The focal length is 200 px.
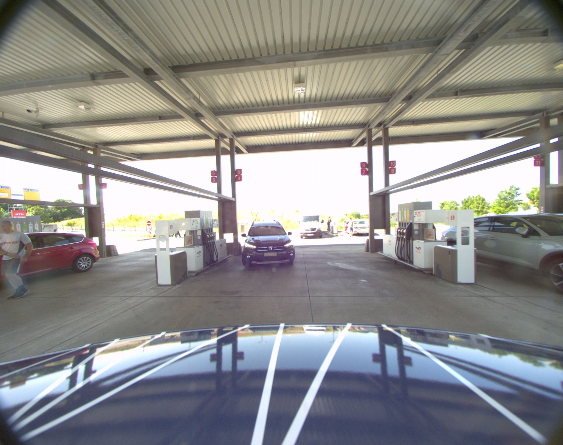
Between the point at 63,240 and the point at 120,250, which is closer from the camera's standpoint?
the point at 63,240

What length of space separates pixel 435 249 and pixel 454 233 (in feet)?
3.18

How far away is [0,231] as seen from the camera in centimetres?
691

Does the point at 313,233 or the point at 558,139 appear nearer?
the point at 558,139

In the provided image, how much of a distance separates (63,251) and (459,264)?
1114 cm

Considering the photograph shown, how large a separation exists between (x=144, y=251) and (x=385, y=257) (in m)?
14.0

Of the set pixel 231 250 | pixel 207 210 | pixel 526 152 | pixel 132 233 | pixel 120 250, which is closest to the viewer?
pixel 526 152

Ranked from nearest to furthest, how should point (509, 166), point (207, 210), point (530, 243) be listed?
1. point (509, 166)
2. point (530, 243)
3. point (207, 210)

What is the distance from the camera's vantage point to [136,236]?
29.7 metres

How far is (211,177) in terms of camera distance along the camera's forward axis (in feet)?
30.3

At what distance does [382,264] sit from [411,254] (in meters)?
1.48

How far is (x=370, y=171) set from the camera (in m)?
8.68

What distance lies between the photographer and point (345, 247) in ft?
39.1

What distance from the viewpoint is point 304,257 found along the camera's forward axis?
9.07 metres

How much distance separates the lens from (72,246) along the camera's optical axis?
22.0 ft

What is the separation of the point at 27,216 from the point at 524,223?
39720 mm

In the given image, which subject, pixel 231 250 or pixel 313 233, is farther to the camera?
pixel 313 233

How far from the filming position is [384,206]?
8.84 meters

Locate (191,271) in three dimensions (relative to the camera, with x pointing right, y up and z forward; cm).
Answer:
(-266, -137, 579)

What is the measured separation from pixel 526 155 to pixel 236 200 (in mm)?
8832

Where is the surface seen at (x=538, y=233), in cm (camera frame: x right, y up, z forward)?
(529, -18, 410)

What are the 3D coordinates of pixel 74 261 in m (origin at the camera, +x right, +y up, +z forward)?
(-7.01, -1.23, 6.67)

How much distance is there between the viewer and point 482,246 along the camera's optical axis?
514 centimetres
